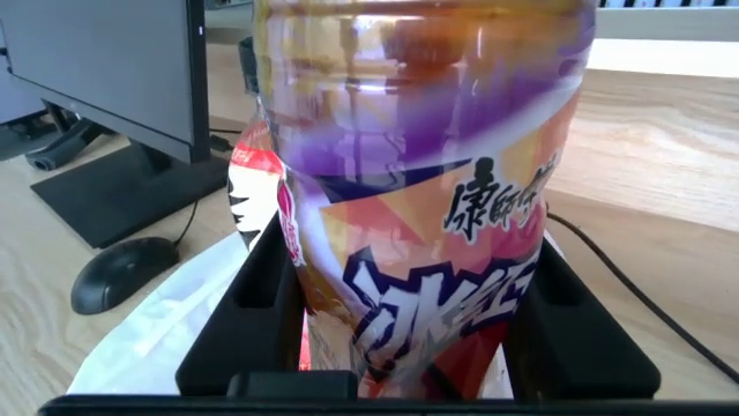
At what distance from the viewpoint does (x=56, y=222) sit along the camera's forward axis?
438 millimetres

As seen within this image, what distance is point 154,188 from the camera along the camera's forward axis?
0.465 meters

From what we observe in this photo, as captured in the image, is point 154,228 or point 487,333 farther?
point 154,228

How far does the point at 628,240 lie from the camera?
353 mm

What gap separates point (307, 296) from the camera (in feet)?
0.299

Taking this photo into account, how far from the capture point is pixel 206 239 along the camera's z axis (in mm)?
394

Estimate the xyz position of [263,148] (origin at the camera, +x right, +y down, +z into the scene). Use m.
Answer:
(-0.041, -0.023, 0.148)

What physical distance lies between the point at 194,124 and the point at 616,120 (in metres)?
0.369

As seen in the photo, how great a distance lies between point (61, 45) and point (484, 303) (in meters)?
0.528

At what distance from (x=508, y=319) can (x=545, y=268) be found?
1.7 cm

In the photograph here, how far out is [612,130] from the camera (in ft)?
1.169

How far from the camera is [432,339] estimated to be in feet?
0.263

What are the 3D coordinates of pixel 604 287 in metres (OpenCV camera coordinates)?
(0.193, 0.064, 0.310)

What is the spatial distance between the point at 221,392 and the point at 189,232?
37.9 cm

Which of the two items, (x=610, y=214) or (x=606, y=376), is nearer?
(x=606, y=376)

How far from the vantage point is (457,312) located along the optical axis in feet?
0.255

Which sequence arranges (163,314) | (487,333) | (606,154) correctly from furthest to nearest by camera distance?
(606,154)
(163,314)
(487,333)

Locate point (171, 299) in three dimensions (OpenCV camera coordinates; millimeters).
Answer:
(-125, 58, 239)

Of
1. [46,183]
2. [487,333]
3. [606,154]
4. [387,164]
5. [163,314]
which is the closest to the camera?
[387,164]

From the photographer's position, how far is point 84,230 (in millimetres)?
410

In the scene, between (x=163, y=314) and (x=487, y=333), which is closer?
(x=487, y=333)

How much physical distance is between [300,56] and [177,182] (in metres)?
0.477

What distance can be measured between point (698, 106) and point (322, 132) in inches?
15.05
